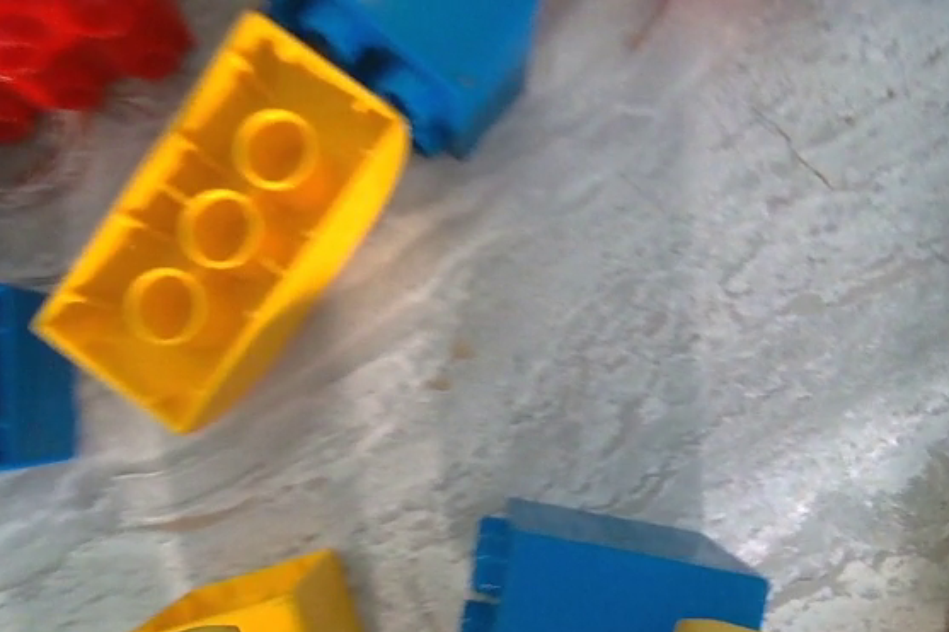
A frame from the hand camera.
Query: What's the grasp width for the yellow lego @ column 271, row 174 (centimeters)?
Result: 3.5
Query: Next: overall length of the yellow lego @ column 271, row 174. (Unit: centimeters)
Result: 6.4
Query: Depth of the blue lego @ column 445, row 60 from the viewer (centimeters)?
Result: 9.8
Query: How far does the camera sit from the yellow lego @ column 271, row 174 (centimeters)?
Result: 11.3
